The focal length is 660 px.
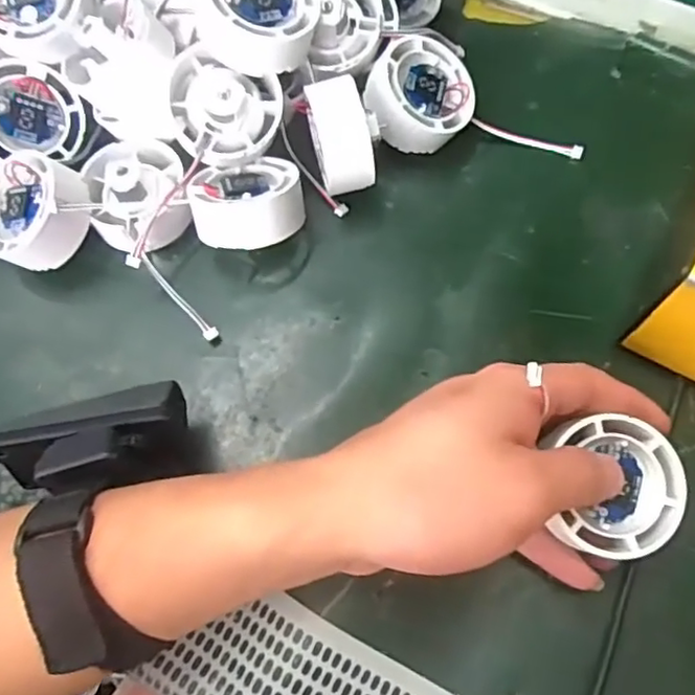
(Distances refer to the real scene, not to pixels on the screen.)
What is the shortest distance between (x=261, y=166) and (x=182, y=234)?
0.057 metres

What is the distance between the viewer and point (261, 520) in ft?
0.702

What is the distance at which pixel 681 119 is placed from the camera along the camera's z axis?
360 mm

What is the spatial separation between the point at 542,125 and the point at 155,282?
0.223m

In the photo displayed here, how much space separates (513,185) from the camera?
0.344m

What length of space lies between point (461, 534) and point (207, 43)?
0.774ft

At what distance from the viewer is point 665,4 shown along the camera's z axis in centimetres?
38.7

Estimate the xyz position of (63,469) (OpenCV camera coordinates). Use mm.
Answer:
(-105, 45, 242)

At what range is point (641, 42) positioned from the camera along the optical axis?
1.207 ft

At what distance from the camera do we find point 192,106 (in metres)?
0.323

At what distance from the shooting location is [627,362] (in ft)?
1.019

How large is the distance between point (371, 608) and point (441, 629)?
0.098 feet

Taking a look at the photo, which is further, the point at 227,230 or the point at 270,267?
the point at 270,267

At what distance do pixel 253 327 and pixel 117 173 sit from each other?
0.331 ft

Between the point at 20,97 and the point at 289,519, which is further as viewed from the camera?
the point at 20,97

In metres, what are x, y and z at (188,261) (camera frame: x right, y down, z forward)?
(-0.083, -0.045, 0.345)

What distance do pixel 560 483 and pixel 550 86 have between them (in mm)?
249

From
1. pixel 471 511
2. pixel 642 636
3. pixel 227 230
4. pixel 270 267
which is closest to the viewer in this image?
pixel 471 511

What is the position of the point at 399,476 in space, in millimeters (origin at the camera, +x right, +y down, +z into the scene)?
(17, 41, 210)

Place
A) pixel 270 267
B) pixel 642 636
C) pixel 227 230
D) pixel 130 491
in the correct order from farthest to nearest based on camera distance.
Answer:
pixel 270 267 → pixel 227 230 → pixel 642 636 → pixel 130 491

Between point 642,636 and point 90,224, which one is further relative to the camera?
point 90,224

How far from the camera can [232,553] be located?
8.38 inches

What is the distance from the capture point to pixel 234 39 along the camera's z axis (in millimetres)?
293
